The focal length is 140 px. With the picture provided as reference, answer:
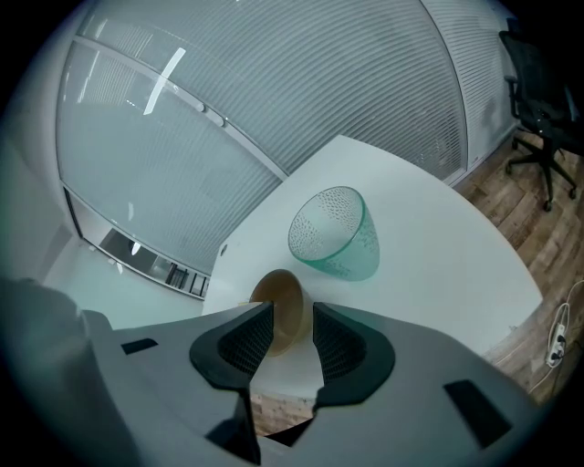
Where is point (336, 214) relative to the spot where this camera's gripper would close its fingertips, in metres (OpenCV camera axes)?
(0.055, -0.074, 0.041)

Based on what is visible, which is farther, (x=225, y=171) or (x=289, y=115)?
(x=225, y=171)

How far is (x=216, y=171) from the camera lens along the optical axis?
0.53m

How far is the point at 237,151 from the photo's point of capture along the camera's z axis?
1.604ft

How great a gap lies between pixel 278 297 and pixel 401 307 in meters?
0.17

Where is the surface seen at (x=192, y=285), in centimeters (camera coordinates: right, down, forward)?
(-153.7, 79.9, 175.8)

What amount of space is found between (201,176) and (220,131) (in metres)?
0.22

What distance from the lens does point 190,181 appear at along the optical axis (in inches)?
21.12

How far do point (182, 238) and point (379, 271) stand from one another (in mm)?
1041

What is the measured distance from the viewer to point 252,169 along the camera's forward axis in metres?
0.55

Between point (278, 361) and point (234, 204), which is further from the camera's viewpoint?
point (234, 204)

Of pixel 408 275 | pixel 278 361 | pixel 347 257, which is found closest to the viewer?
pixel 347 257

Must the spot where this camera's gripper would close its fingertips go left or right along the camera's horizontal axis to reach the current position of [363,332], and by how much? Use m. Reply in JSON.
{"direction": "right", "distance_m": 0.043}

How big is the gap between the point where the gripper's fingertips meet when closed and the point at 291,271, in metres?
0.14

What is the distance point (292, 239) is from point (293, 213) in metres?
0.22

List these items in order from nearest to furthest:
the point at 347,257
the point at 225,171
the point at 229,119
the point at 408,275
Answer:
1. the point at 347,257
2. the point at 408,275
3. the point at 229,119
4. the point at 225,171

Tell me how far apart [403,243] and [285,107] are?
1.808ft

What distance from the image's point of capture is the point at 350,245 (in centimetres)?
8.4

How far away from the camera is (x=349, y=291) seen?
0.513 feet

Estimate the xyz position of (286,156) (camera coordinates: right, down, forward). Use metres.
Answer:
(-0.026, -0.317, 0.516)

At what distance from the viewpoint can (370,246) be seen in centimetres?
9.8

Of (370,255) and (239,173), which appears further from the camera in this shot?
(239,173)

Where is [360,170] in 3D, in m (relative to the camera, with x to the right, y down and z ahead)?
(0.138, -0.130, 0.249)

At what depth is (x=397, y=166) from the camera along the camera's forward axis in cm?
18.7

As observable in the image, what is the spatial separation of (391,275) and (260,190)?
0.61 meters

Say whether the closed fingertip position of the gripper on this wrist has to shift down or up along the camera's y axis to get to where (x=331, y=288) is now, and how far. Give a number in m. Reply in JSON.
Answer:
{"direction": "down", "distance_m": 0.022}

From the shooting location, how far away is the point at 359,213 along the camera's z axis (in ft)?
0.40
